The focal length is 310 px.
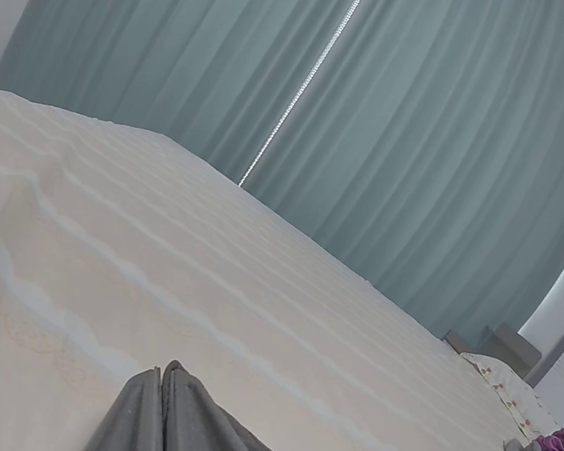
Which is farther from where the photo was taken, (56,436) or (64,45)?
(64,45)

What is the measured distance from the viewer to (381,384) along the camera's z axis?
1.174 feet

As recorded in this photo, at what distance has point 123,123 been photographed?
1.326 metres

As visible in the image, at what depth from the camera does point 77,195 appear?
23.0 centimetres

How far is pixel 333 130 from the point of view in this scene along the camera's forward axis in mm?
1366

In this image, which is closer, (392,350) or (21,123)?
(21,123)

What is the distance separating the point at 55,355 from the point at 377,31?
1.589m

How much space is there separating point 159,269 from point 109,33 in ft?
5.380

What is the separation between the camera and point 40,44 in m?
1.251

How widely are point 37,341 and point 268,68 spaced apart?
56.15 inches

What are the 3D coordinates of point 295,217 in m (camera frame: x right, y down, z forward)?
(0.061, -0.034, 1.414)

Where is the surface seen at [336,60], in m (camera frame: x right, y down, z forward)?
(0.271, -0.702, 1.316)

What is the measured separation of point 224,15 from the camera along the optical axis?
4.170 ft

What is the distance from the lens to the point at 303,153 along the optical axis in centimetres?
137.6

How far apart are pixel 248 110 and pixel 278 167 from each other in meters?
0.282

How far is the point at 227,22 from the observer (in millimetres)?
1278

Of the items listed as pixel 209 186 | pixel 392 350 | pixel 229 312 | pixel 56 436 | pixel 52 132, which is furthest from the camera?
pixel 209 186

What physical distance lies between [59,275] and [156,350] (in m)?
0.069

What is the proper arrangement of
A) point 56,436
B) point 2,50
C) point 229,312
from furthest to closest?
point 2,50 > point 229,312 > point 56,436

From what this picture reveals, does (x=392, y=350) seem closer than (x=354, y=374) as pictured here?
No

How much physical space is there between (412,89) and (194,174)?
1.111 metres

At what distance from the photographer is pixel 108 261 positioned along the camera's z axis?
18.5 cm

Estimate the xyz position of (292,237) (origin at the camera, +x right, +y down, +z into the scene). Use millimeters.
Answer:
(28, 33, 876)
